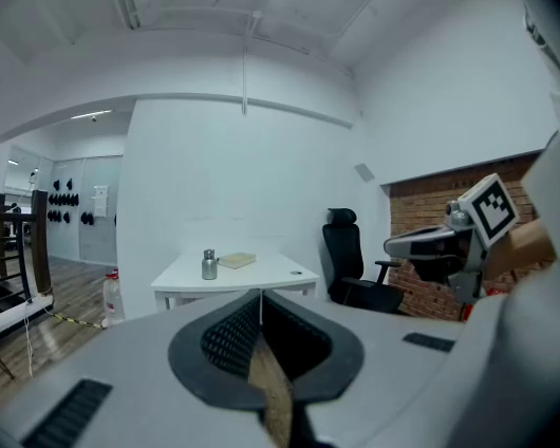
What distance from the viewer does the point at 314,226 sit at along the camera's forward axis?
152.7cm

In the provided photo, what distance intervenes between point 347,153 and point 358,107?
0.780 metres

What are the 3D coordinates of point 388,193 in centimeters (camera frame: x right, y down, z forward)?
(126.5, -32.8, 168.5)

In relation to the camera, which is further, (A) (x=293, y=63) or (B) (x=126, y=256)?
(A) (x=293, y=63)

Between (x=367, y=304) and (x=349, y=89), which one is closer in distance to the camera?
(x=367, y=304)

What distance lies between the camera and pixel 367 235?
5.842ft

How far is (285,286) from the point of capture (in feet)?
2.570

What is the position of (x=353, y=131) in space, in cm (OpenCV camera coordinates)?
(93.2, -111.5, 172.2)

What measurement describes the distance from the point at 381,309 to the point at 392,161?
1385mm

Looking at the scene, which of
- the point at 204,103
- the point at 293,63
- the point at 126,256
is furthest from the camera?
the point at 293,63

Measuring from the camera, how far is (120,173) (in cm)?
91.1

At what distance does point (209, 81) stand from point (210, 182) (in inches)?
39.98

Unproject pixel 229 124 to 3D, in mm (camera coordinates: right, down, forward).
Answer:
(-434, -895, 1220)

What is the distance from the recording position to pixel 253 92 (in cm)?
123.3

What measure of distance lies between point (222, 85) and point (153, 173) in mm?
1051

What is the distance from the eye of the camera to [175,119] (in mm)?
1049

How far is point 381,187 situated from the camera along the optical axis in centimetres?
166.3

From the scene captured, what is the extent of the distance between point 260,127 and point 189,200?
920 millimetres

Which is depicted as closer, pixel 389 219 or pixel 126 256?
pixel 126 256

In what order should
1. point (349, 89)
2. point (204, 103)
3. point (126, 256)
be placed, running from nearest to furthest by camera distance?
point (126, 256) < point (204, 103) < point (349, 89)

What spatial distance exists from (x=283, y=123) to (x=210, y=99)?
74.1cm

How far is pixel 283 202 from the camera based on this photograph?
1412 millimetres

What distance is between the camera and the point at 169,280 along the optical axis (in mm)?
644
